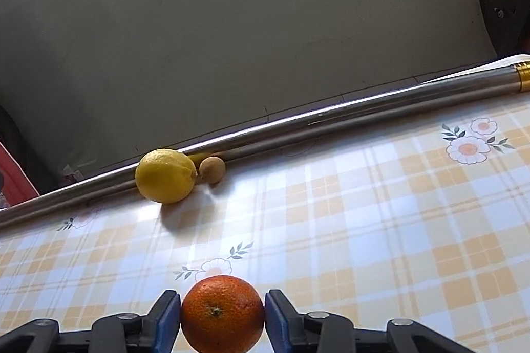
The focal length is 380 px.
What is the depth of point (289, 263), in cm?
27.8
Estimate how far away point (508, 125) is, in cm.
27.1
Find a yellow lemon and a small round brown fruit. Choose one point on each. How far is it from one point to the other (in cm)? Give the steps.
Yellow lemon: at (166, 173), depth ≈ 36.8 cm
Small round brown fruit: at (212, 168), depth ≈ 38.4 cm
Difference across the image ≈ 4.4 cm
Depth difference = 38.4 - 36.8 = 1.6 cm
Distance = √(difference across the image² + depth difference²) = √(4.4² + 1.6²) = 4.7 cm
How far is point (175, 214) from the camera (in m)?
0.385
